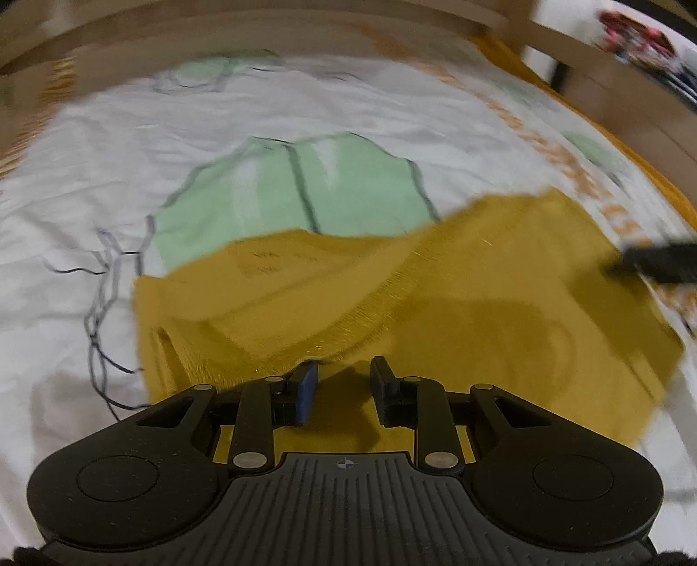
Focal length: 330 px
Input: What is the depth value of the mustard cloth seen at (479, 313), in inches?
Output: 7.4 inches
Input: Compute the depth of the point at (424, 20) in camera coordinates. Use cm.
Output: 79.8 centimetres
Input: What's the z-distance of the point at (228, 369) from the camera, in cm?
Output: 13.8 centimetres
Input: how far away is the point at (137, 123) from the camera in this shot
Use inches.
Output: 12.8 inches
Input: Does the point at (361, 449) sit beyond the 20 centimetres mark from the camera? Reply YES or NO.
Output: NO
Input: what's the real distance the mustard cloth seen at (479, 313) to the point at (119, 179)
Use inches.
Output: 13.5 inches
